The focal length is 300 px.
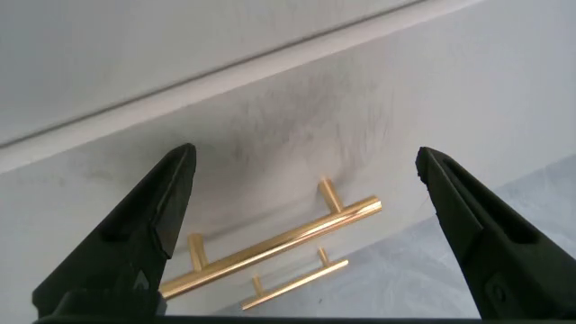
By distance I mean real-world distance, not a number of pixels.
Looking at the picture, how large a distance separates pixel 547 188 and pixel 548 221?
7.6cm

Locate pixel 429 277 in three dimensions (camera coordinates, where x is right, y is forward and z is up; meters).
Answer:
(0.272, 0.551, -0.221)

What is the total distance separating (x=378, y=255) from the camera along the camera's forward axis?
23.05 inches

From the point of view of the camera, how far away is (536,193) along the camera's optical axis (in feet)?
1.961

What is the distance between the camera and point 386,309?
1.761 feet

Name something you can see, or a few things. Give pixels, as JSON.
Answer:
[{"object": "bottom handle", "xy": [301, 281]}]

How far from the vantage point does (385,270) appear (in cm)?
56.9

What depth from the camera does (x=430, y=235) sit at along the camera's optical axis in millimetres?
590

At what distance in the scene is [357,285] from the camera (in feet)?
1.854

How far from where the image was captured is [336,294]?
564 millimetres

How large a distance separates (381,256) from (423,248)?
84 millimetres

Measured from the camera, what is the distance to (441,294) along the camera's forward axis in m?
0.534

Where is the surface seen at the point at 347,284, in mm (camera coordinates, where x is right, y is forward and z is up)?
(120, 568, -241)
